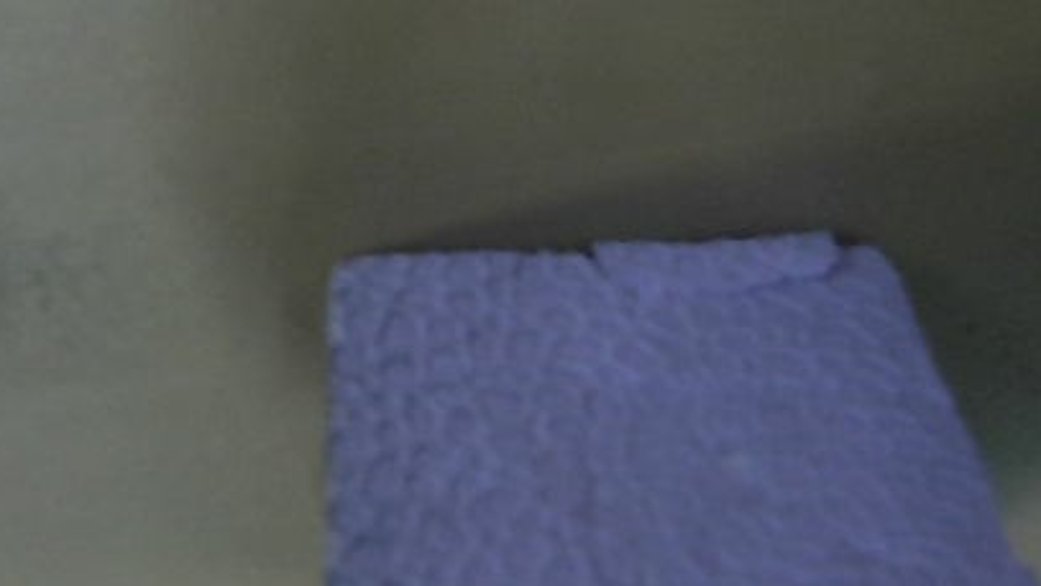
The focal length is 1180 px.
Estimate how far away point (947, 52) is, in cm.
11.1
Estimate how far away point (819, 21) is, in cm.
10.8
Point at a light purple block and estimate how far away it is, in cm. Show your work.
Location: (681, 525)
Opposite edges: (328, 556), (1016, 556)
Size in pixels = 1016 - 328 = 688 px
Actual size ≈ 5.6 cm
Depth = focal length × actual size / size in pixels = 1180 × 5.6 / 688 = 9.6 cm
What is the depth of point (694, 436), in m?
0.10
